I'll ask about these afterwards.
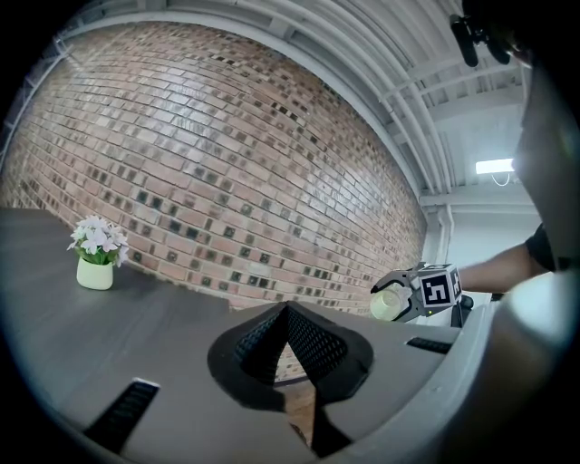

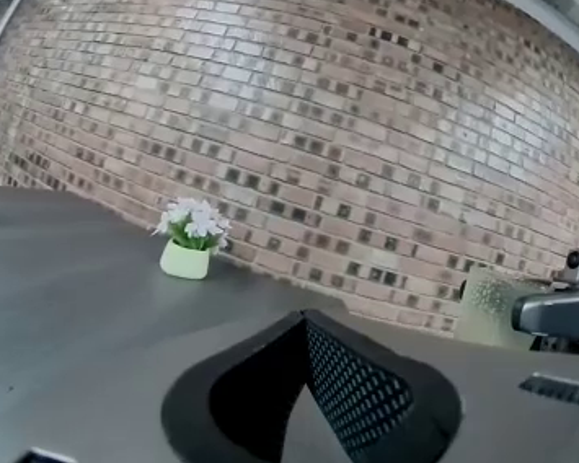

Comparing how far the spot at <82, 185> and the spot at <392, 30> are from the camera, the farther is the spot at <82, 185>.
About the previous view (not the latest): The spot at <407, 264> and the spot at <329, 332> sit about two hundred twenty-six centimetres from each other.
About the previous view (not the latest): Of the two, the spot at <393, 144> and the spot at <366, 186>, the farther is the spot at <393, 144>.
